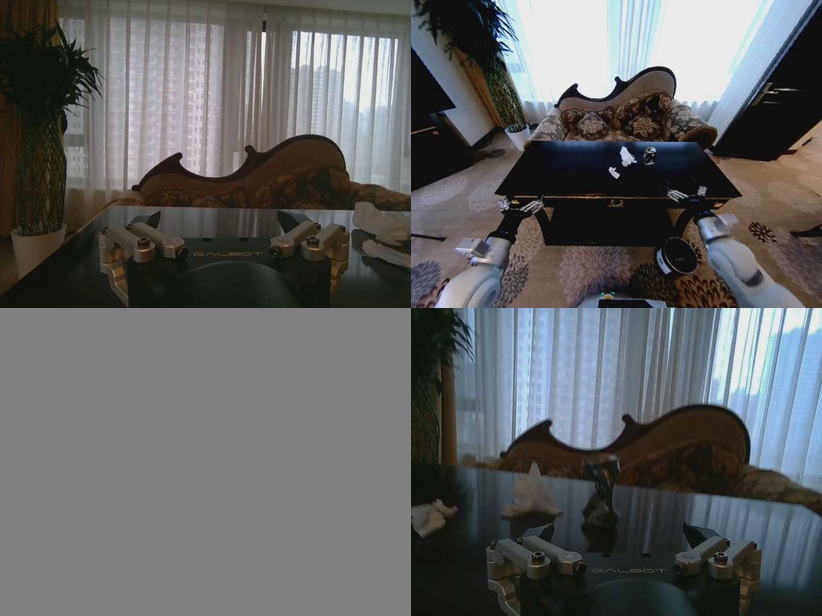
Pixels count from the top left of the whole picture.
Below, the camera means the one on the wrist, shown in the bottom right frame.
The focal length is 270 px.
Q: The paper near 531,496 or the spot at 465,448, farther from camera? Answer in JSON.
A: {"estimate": "spot at 465,448"}
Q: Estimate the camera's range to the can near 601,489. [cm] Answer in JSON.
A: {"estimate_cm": 36.4}
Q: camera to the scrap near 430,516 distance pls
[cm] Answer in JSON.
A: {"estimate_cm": 33.3}
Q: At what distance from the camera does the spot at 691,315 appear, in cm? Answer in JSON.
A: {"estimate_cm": 224.9}
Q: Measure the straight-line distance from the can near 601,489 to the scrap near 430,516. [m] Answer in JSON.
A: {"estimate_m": 0.219}
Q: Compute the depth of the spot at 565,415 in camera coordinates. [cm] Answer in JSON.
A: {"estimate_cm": 244.0}
